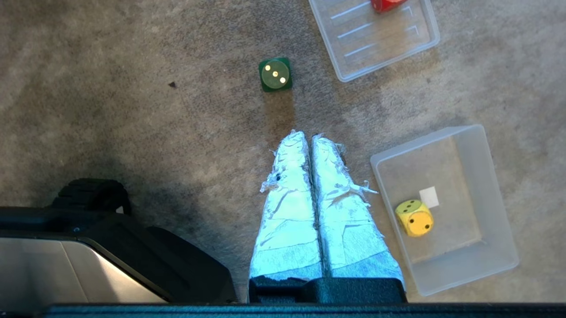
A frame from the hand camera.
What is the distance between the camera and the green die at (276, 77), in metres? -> 0.45 m
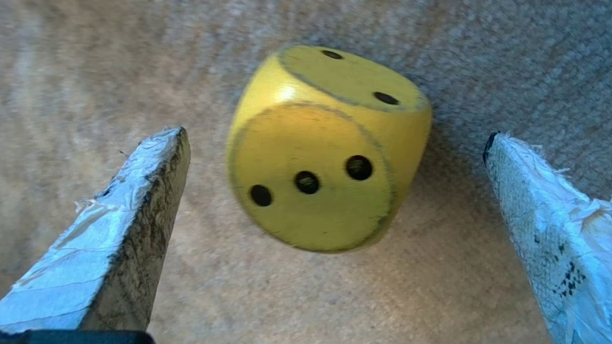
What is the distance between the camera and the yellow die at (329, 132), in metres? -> 0.10 m
